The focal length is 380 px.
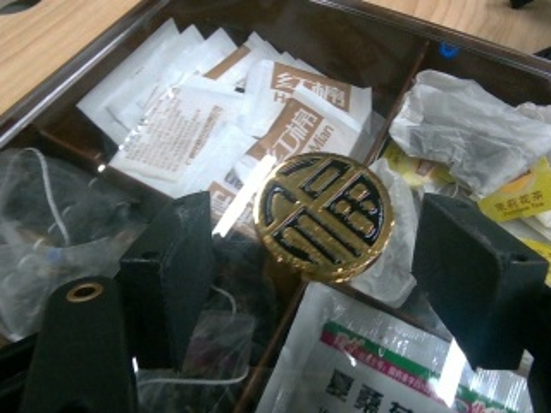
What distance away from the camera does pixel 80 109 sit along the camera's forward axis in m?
0.163

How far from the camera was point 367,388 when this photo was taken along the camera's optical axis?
4.22 inches

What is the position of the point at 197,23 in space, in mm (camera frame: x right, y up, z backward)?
(-42, 99, -201)

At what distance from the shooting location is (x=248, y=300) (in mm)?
128

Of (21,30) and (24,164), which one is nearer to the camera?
(24,164)

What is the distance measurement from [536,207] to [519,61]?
65mm

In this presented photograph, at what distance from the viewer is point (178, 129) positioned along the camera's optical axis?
0.570 ft

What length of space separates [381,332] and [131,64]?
162mm

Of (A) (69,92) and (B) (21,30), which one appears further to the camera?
(B) (21,30)

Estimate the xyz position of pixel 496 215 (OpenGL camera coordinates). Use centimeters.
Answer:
(9.1, -0.4, -15.1)

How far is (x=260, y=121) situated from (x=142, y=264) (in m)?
0.120

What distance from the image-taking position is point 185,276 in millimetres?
79

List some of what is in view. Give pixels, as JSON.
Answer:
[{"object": "round gold-and-black knob", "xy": [324, 214]}]

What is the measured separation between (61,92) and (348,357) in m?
0.151

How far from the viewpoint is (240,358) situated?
0.339ft

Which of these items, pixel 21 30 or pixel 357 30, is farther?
pixel 21 30

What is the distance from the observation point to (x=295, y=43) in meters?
0.211

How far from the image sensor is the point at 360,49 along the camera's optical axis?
0.194 metres
